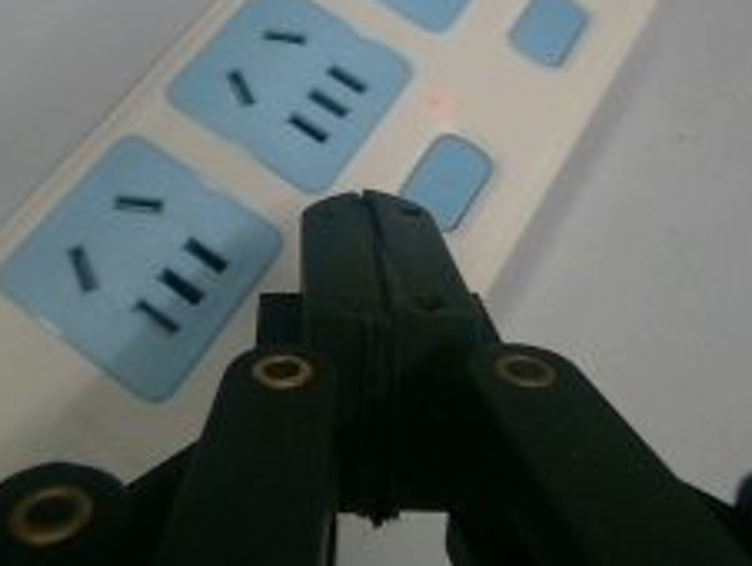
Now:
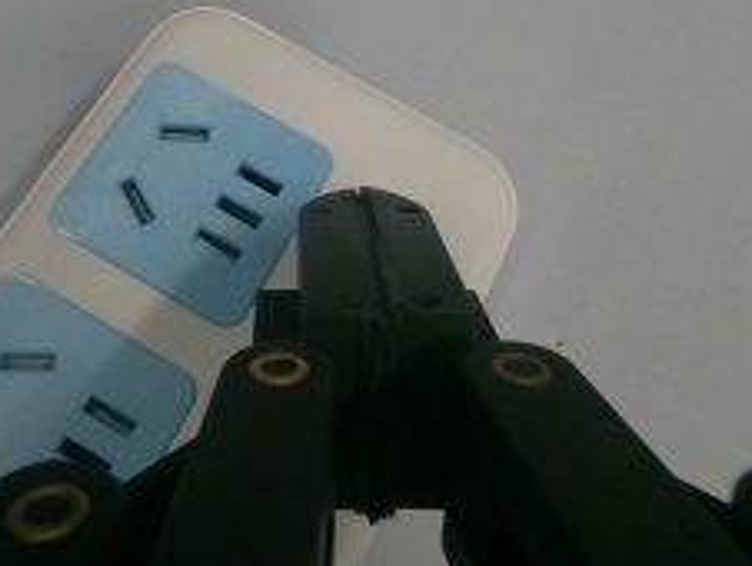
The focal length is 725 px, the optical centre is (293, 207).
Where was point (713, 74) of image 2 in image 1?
out of view
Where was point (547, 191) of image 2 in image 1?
[669, 30]
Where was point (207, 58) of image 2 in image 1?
out of view
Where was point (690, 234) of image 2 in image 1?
out of view
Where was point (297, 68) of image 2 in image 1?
out of view
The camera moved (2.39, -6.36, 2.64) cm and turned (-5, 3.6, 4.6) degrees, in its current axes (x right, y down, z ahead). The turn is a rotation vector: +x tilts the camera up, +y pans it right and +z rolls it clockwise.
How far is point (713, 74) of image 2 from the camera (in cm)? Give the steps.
In image 1: out of view, so can't triangulate
Depth ≈ 16.9 cm
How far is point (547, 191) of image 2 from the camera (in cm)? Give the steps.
In image 1: (669, 30)
Lens distortion: small
Without the rotation = (669, 30) rotated by (5, -3.6, -4.6) degrees = (604, -60)
Parallax in y = -60 - 191 = -251 px
Pixels from centre = -60 - 207 = -267 px
Depth = (focal length · move down - pixels from centre · move ahead) / parallax = (725 · (-6.36) - (-267) · 2.64) / (-251) = (-4611 - (-704.88)) / (-251) = -3906.12 / (-251) = 15.6 cm
